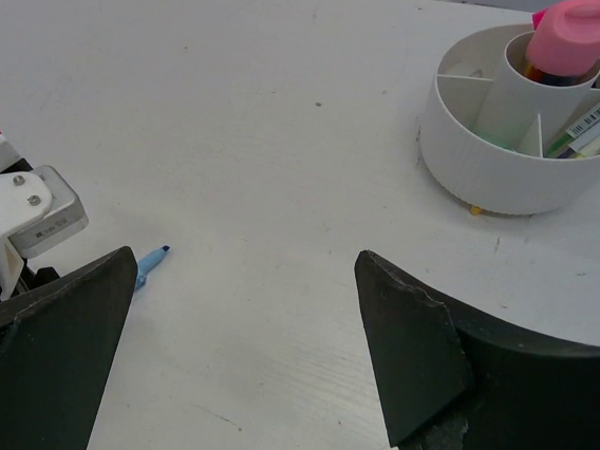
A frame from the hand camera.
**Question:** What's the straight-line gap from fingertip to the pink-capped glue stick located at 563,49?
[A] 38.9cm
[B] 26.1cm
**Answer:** [B]

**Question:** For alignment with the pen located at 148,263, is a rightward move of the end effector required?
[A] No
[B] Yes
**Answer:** [A]

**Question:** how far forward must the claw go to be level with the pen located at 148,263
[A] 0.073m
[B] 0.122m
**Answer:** [B]

